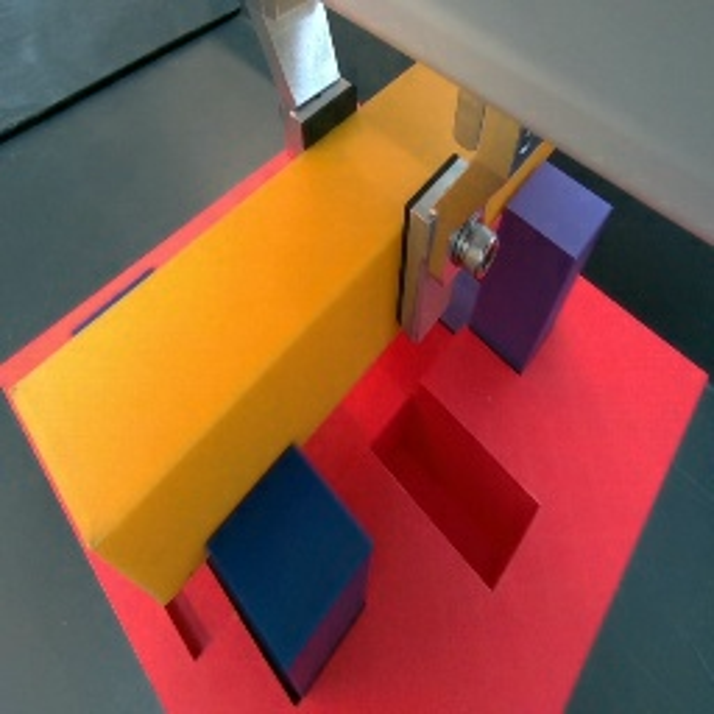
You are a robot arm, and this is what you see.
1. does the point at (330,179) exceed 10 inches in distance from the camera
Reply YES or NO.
NO
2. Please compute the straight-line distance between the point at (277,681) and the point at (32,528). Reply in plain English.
Close to 6.0 inches.
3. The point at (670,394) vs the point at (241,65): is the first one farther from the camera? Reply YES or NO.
NO
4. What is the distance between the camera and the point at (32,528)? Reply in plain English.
I'd estimate 8.4 inches.
